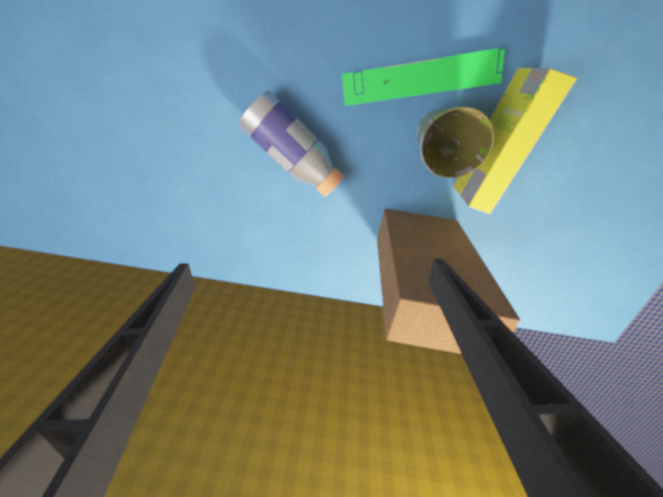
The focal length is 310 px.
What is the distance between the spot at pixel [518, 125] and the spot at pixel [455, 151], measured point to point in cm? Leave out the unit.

5.8

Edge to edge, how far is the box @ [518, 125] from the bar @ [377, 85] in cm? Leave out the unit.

1.1

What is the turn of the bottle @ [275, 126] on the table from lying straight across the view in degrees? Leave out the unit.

44

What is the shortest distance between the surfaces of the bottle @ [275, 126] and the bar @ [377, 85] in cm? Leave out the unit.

4.2

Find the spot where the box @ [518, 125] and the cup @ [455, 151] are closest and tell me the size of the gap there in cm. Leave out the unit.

1.8

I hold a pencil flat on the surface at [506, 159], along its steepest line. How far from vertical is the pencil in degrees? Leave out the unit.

90

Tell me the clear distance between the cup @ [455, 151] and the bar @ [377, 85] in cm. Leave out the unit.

1.5

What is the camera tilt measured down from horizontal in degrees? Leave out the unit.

60

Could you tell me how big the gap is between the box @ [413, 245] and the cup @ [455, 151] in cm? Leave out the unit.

6.7

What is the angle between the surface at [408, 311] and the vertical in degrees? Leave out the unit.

90

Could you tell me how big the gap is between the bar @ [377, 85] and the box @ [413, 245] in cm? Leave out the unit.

11.9

